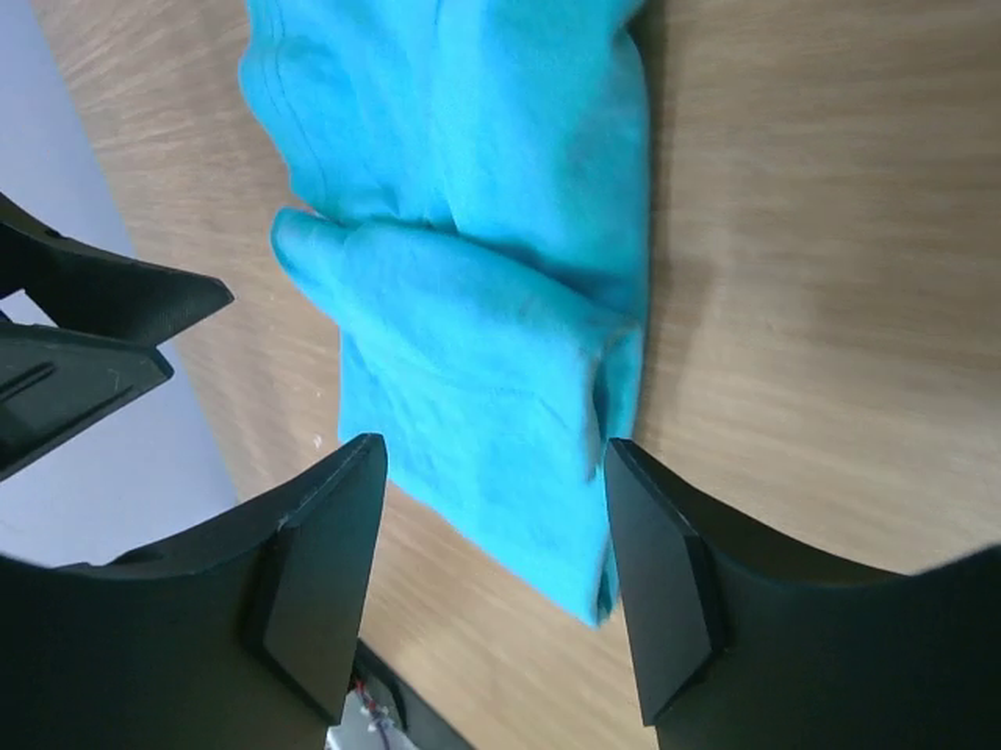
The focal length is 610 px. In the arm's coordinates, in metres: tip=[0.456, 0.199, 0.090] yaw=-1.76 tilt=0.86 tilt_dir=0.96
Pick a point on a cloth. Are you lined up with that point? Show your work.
Cloth: at (460, 139)
Where the gripper would land, going straight down: (639, 361)
Offset right in the image ≈ -0.061 m
Offset up in the image ≈ 0.058 m
Image right, in the arm's axes = (cos(yaw), sin(yaw)) = (cos(-1.76), sin(-1.76)) = (-0.188, -0.982)
Image up, in the arm's axes = (-sin(yaw), cos(yaw)) = (0.982, -0.188)
Move = offset right × image right + offset up × image up = -0.061 × (-0.188, -0.982) + 0.058 × (0.982, -0.188) = (0.068, 0.049) m
New position = tip + move = (0.456, 0.199) + (0.068, 0.049) = (0.524, 0.248) m
Distance to move = √(0.068² + 0.049²) = 0.084 m
Lined up (within 0.02 m)? 0.084 ≥ 0.02, so no
